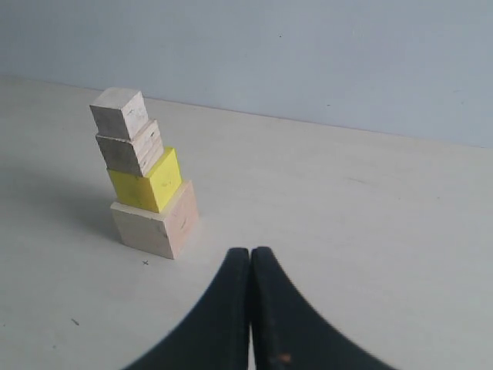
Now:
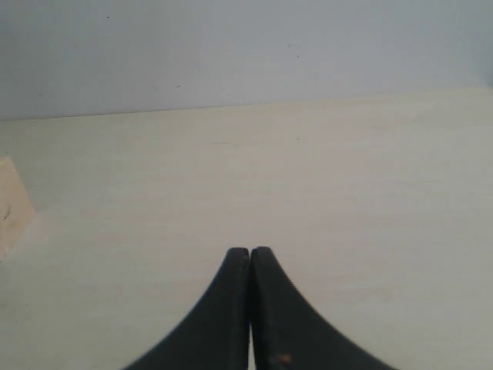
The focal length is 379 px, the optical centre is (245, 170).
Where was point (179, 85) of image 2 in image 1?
[328, 104]
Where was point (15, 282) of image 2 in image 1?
[185, 283]
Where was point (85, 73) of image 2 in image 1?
[248, 79]
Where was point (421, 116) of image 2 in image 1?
out of view
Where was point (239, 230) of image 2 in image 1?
[362, 292]
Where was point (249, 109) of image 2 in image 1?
[392, 140]
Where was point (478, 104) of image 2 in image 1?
out of view
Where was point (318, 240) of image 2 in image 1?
[434, 329]
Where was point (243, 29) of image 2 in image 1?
[410, 69]
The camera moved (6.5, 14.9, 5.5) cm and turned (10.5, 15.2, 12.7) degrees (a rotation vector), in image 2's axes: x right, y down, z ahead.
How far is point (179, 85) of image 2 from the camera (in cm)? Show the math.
In image 1: (328, 104)
Lens distortion: small
Corrected for the turn = (328, 104) rotated by (-10.5, -15.2, -12.7) degrees = (218, 169)
Disparity in y = 169 - 85 = 84 px
Pixels from centre = 169 - 170 = -1 px
Depth = (focal length · move down - pixels from centre · move ahead) / disparity = (379 · 14.9 - (-1) · 5.5) / 84 = (5647.1 - (-5.5)) / 84 = 5652.6 / 84 = 67.3 cm
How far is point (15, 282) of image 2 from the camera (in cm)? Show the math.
In image 1: (185, 283)
Lens distortion: small
Corrected for the turn = (185, 283) rotated by (-10.5, -15.2, -12.7) degrees = (106, 401)
Disparity in y = 401 - 282 = 119 px
Pixels from centre = 401 - 170 = 231 px
Depth = (focal length · move down - pixels from centre · move ahead) / disparity = (379 · 14.9 - 231 · 5.5) / 119 = (5647.1 - 1270.5) / 119 = 4376.6 / 119 = 36.8 cm
